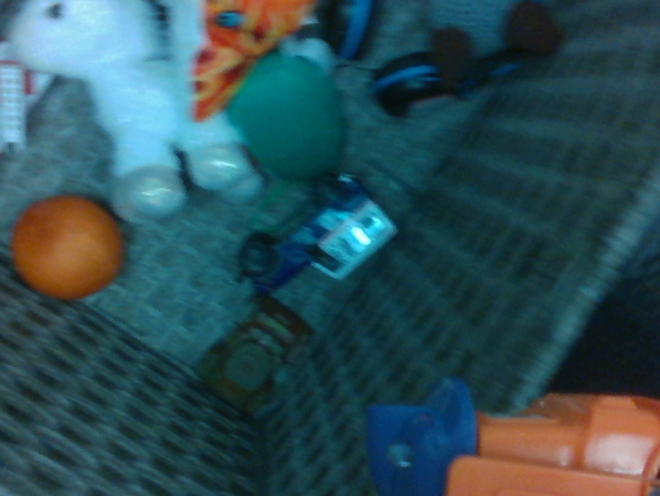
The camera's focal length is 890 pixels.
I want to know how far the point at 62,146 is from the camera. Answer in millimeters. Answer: Looks like 470 mm.
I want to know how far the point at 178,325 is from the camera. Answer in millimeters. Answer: Looks like 502 mm.
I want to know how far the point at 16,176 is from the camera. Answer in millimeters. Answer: Looks like 471 mm.
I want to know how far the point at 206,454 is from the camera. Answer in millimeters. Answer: Looks like 440 mm.
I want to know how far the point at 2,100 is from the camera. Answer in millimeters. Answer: Looks like 445 mm.
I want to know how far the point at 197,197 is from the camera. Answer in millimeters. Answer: Looks like 482 mm.
